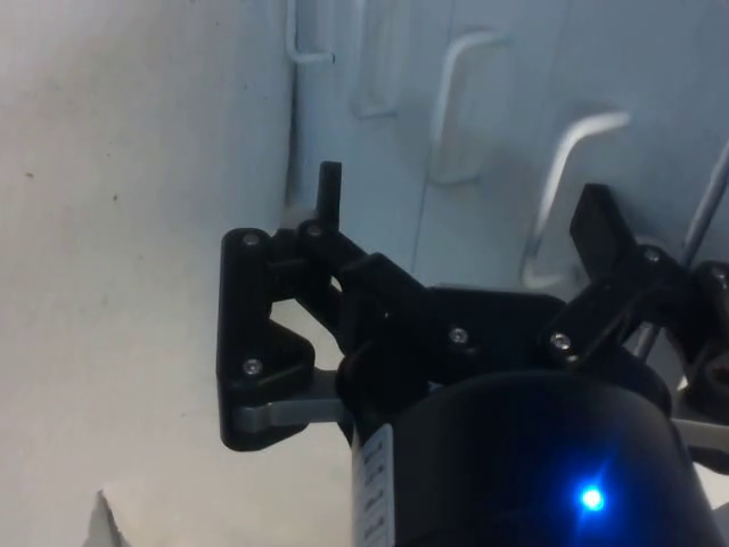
Input: For my depth test, please say which of point (1, 103) and point (11, 406) is the farther object.
Output: point (11, 406)
Input: Compute the depth of point (152, 319) in camera coordinates. Answer in cm. Roughly is fine. Leave out the unit.
Output: 55
Input: depth of point (332, 438)
Answer in cm. Roughly is fine. Leave out the unit.
Output: 76
